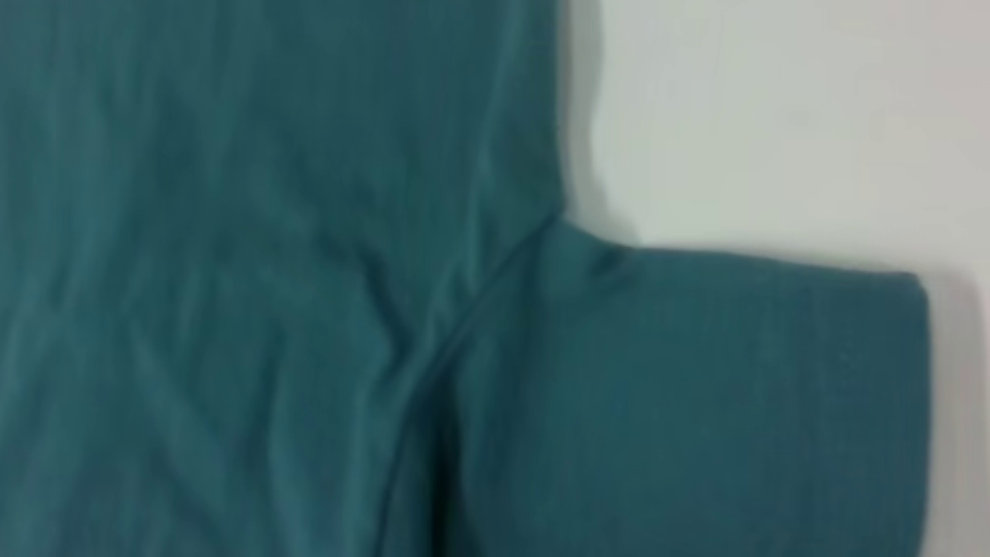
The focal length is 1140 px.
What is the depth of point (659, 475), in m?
0.225
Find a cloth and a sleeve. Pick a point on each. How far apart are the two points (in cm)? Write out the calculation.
Cloth: pixel (213, 360), depth ≈ 28.3 cm
Sleeve: pixel (686, 445), depth ≈ 22.5 cm
Gap in the image plane ≈ 10.3 cm
Depth gap = 28.3 - 22.5 = 5.8 cm
Total distance = √(gap in the image plane² + depth gap²) = √(10.3² + 5.8²) = 11.8 cm
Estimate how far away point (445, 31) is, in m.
0.292
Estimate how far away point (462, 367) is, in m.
0.252
